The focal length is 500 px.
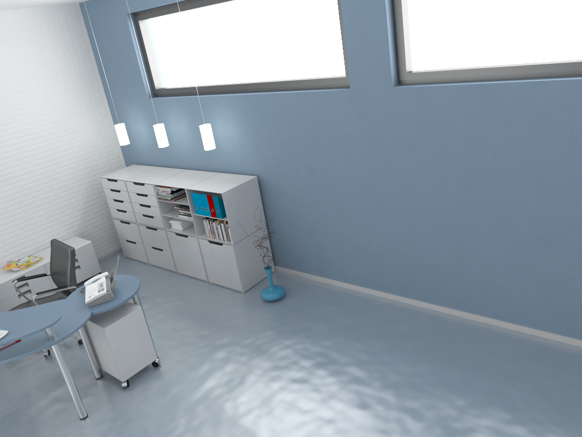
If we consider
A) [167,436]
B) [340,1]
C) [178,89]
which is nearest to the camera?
[167,436]

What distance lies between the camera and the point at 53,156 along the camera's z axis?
20.4ft

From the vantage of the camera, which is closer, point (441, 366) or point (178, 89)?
point (441, 366)

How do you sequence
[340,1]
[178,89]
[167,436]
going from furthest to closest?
[178,89] → [340,1] → [167,436]

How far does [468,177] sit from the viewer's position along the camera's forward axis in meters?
3.90

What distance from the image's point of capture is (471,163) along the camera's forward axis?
3.83 metres

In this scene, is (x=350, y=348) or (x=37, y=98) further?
(x=37, y=98)

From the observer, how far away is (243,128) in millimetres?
5246

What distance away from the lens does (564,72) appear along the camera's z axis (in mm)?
3300

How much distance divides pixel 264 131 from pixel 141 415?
2812 millimetres

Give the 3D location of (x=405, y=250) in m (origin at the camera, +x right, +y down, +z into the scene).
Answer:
(1.03, 0.28, 4.54)

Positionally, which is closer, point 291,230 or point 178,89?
point 291,230

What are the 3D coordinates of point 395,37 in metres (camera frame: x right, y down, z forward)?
(0.81, -1.41, 3.93)

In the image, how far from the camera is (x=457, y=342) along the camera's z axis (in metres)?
4.11

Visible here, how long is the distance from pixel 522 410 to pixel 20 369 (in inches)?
170

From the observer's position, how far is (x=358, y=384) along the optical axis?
3.84 metres

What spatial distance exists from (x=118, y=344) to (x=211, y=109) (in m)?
2.63

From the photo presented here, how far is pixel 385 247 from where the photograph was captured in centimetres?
467

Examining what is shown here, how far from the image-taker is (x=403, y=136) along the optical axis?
13.5 ft

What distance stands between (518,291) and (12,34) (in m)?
5.87

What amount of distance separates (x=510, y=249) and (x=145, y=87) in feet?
14.6

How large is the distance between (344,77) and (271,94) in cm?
80

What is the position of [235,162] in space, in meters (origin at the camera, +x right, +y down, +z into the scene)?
(-0.61, -0.61, 5.53)
